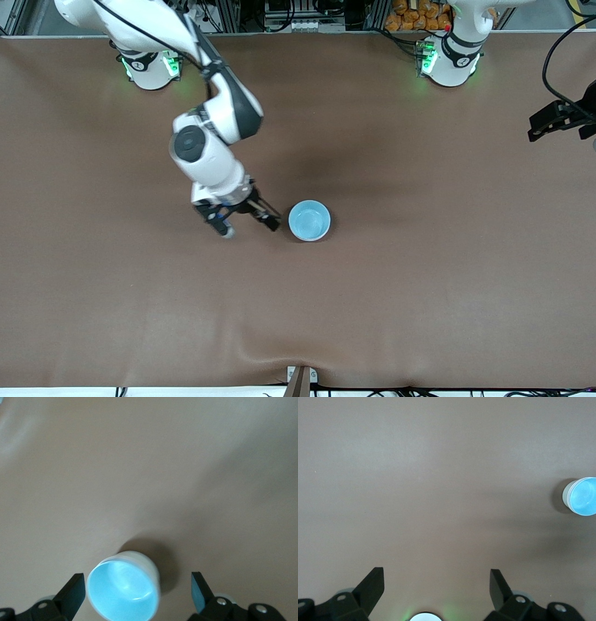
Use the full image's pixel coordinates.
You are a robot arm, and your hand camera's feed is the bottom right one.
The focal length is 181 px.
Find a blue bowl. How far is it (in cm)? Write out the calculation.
Location: (581, 496)
Endpoints: (578, 479), (578, 515)
Apparent size = 515 - 479 = 36 px
Real size: about 10.8 cm
Distance from the camera = focal length * real size / apparent size = 181 * 10.8 / 36 = 54.3 cm
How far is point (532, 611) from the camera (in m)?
0.099
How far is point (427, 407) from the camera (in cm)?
55.4
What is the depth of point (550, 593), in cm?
67.6
